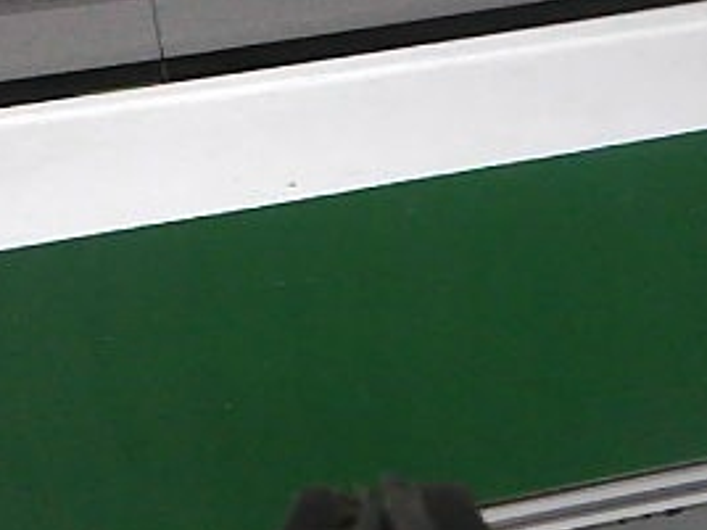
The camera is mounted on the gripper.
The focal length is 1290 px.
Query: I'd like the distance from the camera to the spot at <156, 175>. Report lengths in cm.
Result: 60.3 cm
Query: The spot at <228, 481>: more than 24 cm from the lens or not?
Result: yep
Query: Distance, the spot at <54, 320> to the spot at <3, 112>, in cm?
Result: 22.7 cm
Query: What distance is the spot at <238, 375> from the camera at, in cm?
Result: 42.6 cm
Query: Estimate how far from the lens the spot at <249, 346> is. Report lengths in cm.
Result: 43.5 cm
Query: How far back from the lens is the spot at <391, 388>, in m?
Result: 0.419 m
